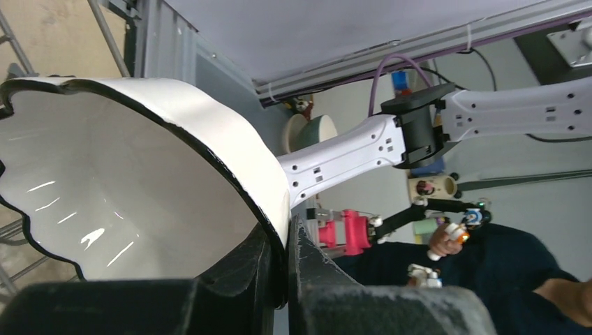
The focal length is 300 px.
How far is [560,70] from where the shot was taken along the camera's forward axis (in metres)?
0.524

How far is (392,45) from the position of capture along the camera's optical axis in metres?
0.565

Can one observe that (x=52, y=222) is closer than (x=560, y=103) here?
Yes

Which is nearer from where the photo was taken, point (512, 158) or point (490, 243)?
point (490, 243)

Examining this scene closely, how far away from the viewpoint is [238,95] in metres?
0.597

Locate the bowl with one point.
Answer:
(132,175)

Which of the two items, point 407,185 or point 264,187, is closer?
point 264,187

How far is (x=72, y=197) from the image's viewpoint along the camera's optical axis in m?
0.154

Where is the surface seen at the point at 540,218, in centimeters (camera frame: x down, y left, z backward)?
(37.4, -183.3, -226.8)

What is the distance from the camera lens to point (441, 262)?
104.3 cm

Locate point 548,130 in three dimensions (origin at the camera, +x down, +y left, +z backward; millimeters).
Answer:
(-42, -275, -329)

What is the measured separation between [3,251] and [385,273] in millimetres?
980

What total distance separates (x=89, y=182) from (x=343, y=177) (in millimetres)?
257

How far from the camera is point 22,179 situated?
0.441 ft

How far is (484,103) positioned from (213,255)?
35.6 cm

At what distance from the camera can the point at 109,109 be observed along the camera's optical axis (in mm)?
134

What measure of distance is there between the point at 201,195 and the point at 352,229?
90.6cm

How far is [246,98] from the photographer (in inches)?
24.49
